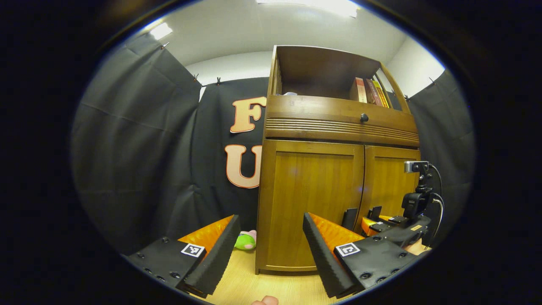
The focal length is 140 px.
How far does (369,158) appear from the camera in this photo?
0.31 m

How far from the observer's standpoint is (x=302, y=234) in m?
0.30

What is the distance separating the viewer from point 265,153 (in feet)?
1.12

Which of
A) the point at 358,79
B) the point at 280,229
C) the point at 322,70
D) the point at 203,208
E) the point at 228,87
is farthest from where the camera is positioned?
the point at 228,87

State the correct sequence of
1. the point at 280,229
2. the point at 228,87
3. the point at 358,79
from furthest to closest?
the point at 228,87 → the point at 358,79 → the point at 280,229

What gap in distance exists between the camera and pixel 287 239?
0.31m

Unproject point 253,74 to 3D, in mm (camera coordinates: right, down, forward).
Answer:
(-151, -814, 1016)

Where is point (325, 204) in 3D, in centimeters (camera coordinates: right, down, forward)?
(14.4, 14.9, 30.9)

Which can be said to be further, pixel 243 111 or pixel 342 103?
pixel 243 111

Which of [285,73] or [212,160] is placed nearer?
[285,73]

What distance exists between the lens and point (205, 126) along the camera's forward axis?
0.91 m

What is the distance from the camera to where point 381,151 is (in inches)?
12.05

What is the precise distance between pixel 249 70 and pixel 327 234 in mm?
1367

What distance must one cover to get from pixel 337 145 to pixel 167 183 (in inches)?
33.75

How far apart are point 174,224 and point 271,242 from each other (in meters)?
0.69

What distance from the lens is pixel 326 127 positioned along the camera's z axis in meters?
0.34

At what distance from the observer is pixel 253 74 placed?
3.332ft

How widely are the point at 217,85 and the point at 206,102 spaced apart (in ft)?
0.71

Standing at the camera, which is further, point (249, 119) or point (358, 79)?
point (249, 119)

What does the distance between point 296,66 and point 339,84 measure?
313 millimetres

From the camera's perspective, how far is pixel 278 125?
35.6 centimetres

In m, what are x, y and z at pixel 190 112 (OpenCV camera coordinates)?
(-0.587, -0.349, 0.843)

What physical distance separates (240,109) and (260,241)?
916mm
